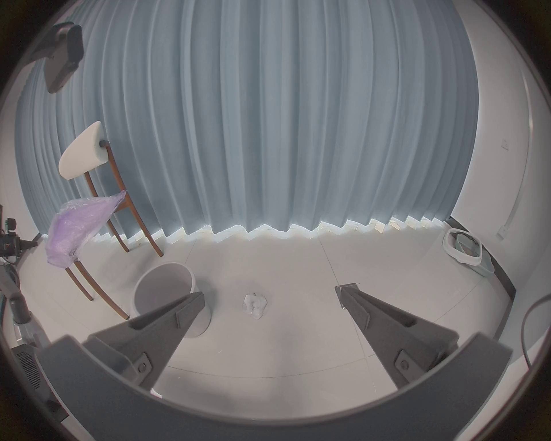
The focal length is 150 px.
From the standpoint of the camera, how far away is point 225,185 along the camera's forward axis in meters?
0.82

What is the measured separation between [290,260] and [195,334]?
550mm

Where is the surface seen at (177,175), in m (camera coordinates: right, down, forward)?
(-0.532, -0.245, 0.708)

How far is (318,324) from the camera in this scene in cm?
48.6

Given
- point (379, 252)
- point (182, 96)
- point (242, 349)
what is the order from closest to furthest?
1. point (242, 349)
2. point (182, 96)
3. point (379, 252)

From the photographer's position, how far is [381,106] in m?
0.55

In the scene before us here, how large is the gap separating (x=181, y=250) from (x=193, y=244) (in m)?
0.09

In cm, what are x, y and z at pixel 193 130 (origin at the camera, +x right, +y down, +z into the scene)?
(-37.5, -41.2, 57.1)

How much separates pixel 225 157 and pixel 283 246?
59.4cm

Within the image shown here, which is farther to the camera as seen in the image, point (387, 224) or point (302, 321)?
point (387, 224)

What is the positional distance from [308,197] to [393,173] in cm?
57.8

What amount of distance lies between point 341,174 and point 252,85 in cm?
65.3

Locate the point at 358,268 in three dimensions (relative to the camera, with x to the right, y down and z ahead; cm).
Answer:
(43.4, 25.0, 69.5)

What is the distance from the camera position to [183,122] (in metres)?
0.62

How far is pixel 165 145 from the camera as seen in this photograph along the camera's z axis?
59.5 cm

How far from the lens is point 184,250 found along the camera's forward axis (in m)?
0.83

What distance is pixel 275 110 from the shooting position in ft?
1.95

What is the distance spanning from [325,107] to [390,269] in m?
0.88

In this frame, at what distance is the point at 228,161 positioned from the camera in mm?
755

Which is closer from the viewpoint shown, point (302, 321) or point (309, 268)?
point (302, 321)

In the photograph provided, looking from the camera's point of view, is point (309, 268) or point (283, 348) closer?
point (283, 348)

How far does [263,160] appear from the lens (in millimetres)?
766

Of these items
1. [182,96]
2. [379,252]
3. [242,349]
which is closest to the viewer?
[242,349]
